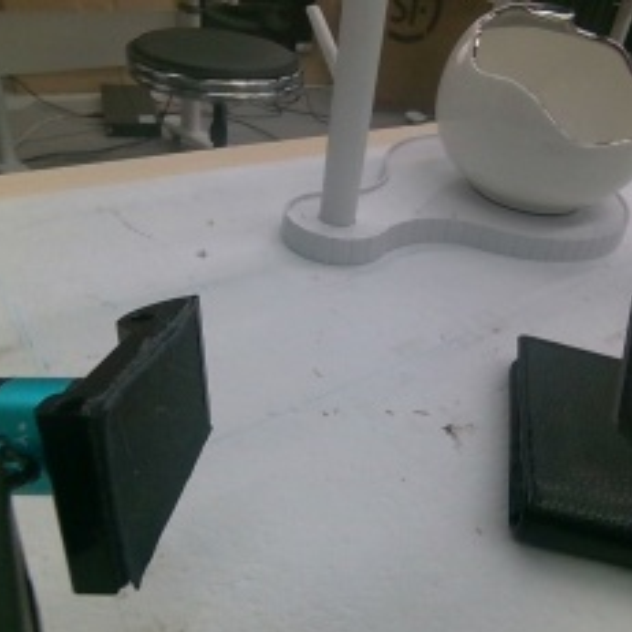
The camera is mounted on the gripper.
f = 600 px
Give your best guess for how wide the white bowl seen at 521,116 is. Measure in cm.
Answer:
Roughly 12.2 cm.
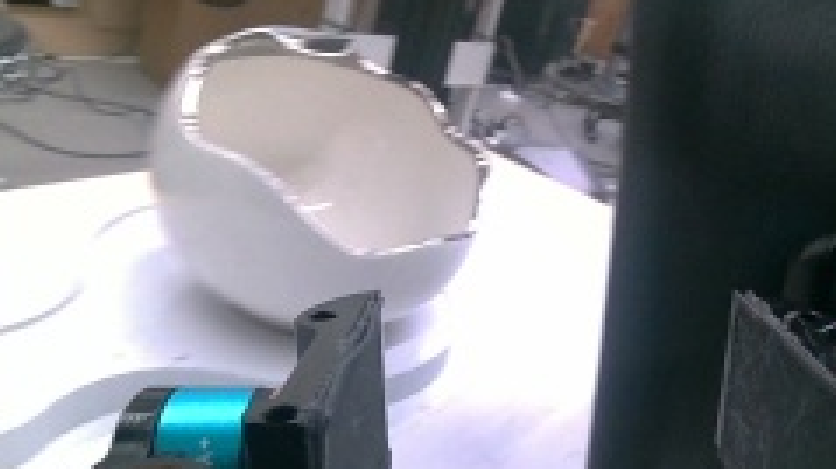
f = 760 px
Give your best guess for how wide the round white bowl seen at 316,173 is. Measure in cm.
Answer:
Roughly 12.0 cm.
